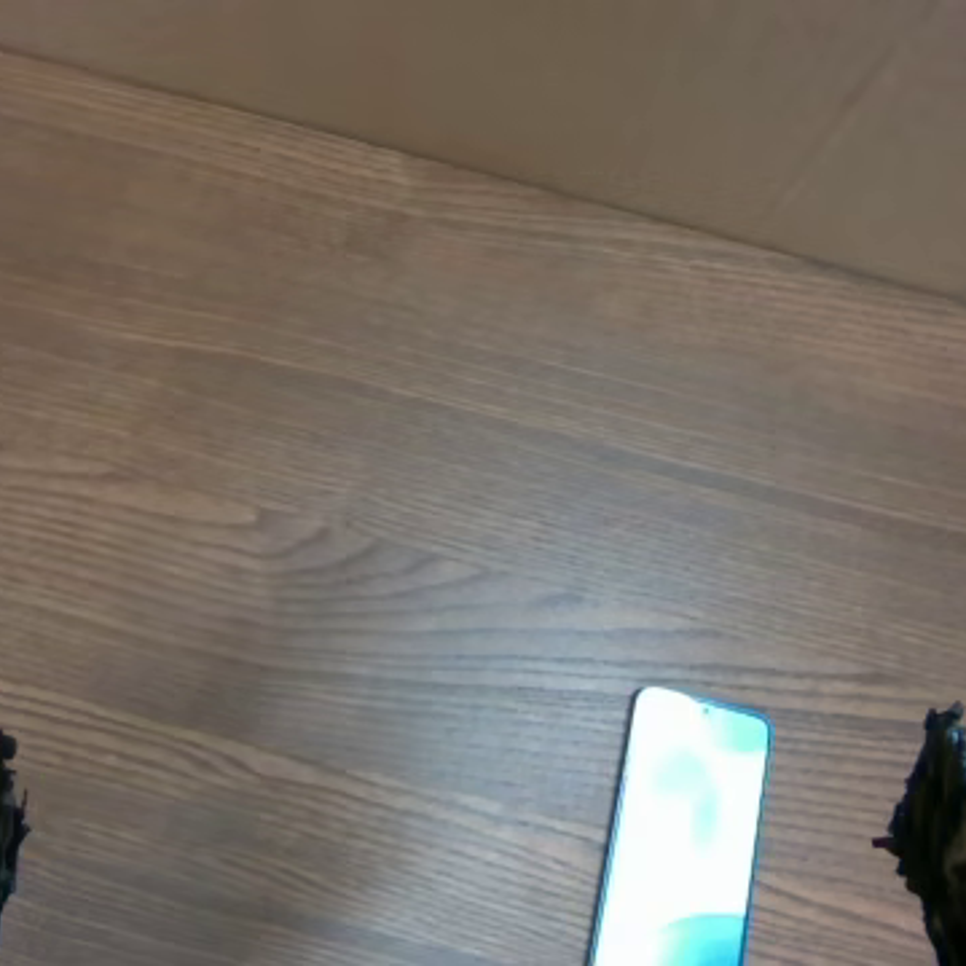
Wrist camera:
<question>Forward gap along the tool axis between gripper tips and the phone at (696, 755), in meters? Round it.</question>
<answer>0.28</answer>
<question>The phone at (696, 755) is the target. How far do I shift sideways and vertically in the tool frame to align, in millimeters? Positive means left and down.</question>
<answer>[-139, 260]</answer>
